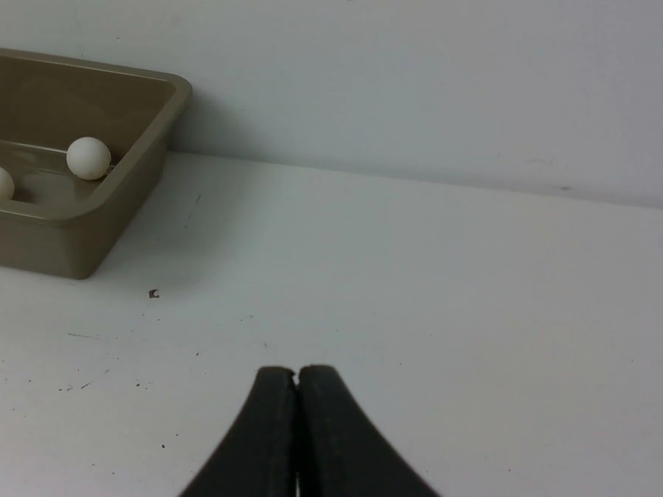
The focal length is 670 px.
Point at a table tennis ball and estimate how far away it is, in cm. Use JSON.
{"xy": [86, 156], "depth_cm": 61.9}
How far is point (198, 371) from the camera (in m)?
0.469
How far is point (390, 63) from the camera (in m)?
0.591
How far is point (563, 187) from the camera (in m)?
0.639
